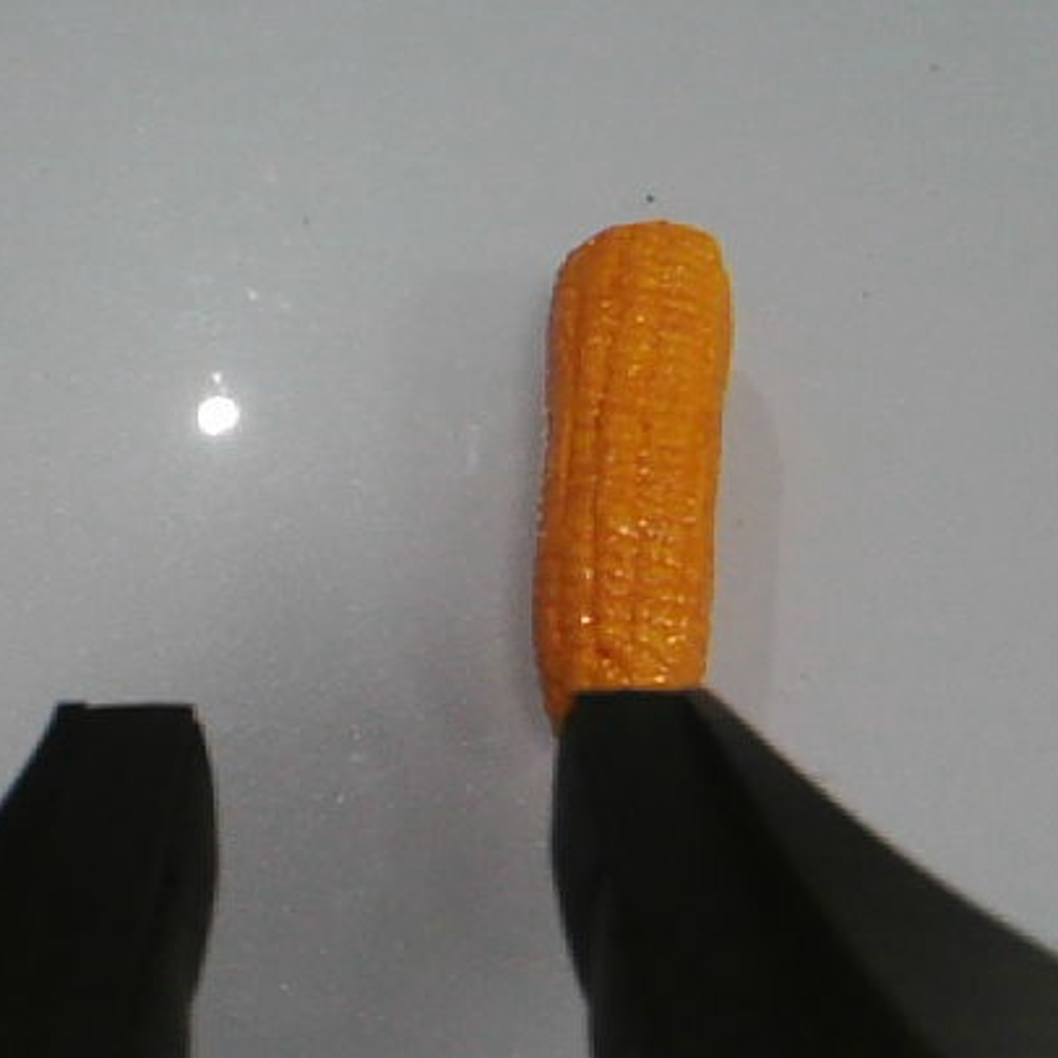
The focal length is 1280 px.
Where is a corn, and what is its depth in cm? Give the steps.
Position in the image: (642, 306)
Endpoints: (544, 470), (716, 480)
Size in pixels = sqrt((716 - 544)^2 + (480 - 470)^2) = 172 px
Physical size ≈ 3.7 cm
Depth = focal length * physical size / size in pixels = 1280 * 3.7 / 172 = 27.5 cm
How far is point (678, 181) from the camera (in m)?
0.370
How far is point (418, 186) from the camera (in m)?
0.381
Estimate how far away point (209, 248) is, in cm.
37.9
